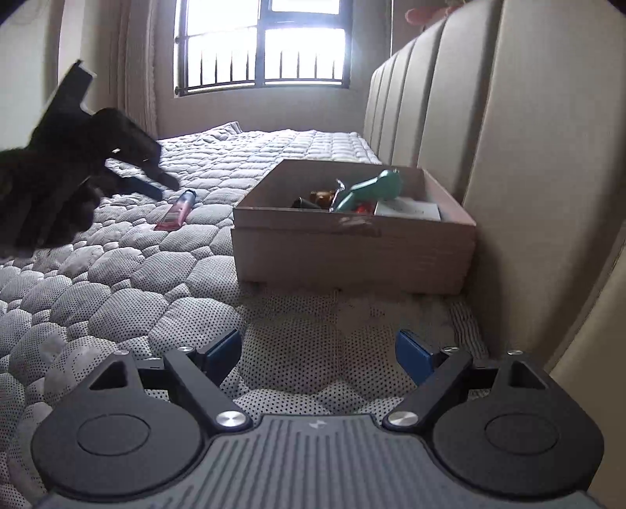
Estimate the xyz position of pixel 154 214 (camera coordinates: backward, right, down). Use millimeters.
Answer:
(-390, -248, -74)

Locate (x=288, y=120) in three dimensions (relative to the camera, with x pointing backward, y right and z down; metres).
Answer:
(-2.036, -0.221, -1.087)

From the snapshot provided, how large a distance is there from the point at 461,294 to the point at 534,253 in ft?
0.333

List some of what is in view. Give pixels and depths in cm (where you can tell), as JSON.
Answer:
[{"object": "barred window", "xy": [266, 47]}, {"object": "padded beige headboard", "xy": [527, 156], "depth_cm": 15.6}, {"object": "tube", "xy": [176, 211], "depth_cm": 38.1}, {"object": "box", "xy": [352, 246], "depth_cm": 22.8}]

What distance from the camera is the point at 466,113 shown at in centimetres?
25.2

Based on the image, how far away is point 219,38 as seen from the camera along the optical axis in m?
1.725

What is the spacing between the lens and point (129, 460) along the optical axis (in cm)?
3.7

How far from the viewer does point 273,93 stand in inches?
76.53

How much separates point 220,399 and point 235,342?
5.5 cm

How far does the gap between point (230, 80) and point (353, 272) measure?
2339mm

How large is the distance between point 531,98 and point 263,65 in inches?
89.48

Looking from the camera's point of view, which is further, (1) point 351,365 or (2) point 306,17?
(2) point 306,17

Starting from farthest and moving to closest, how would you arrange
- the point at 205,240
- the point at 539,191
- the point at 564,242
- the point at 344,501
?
the point at 205,240 → the point at 539,191 → the point at 564,242 → the point at 344,501

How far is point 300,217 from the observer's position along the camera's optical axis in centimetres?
22.0

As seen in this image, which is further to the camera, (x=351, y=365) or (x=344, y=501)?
(x=351, y=365)

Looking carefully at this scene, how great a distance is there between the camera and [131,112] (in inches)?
72.17

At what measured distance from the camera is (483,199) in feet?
0.736

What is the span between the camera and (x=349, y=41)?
1712mm
